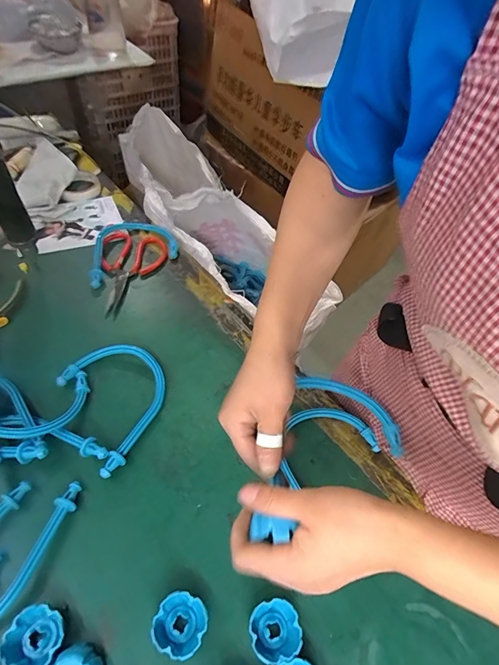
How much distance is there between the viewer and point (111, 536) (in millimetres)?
398

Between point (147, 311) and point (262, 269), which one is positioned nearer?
point (147, 311)

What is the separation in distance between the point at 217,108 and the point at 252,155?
0.28m

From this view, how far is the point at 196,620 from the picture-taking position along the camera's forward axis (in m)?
0.35

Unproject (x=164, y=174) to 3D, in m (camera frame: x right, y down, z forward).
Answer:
(-0.269, -0.498, 1.195)

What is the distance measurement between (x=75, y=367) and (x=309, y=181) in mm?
379

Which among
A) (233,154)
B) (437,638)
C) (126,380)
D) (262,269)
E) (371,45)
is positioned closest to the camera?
(371,45)

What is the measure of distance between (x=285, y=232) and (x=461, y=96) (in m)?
0.18

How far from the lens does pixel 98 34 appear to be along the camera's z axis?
3.655ft

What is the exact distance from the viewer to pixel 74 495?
40.5 centimetres

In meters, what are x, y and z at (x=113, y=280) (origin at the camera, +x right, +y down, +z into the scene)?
(-0.227, -0.086, 0.628)

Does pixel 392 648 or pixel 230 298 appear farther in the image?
pixel 230 298

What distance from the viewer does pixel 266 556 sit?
9.95 inches

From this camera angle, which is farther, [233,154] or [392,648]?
[233,154]

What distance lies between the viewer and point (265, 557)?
25.3 cm

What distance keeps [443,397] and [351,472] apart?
0.763ft

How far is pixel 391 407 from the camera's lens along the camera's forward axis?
0.41 m

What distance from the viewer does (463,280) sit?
7.70 inches

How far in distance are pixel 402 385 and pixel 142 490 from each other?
318 millimetres

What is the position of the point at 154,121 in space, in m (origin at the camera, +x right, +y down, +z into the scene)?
(-0.288, -0.636, 1.154)

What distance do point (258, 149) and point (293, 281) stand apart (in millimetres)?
1198

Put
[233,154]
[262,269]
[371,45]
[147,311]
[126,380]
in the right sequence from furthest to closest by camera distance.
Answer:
1. [233,154]
2. [262,269]
3. [147,311]
4. [126,380]
5. [371,45]

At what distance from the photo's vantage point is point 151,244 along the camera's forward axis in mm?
698
